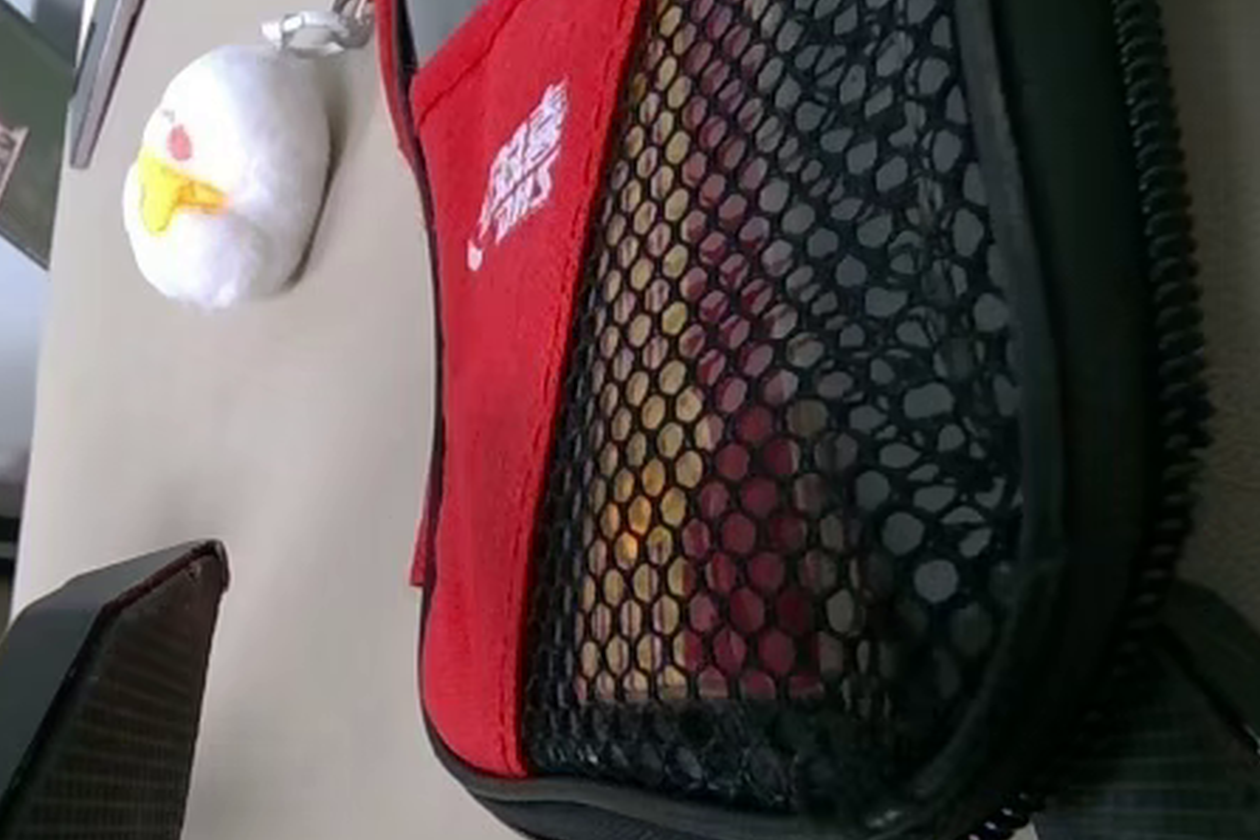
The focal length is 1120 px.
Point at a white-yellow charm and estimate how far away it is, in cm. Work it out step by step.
Pixel: (229, 176)
Edges: (191, 299), (266, 48)
Size in the image = sqrt((266 - 191)**2 + (299 - 48)**2) = 262 px
Physical size ~ 6.8 cm
Distance from the camera = focal length * physical size / size in the image = 1120 * 6.8 / 262 = 29.1 cm
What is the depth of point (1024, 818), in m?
0.079
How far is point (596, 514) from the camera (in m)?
0.119
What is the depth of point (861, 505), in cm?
8.2
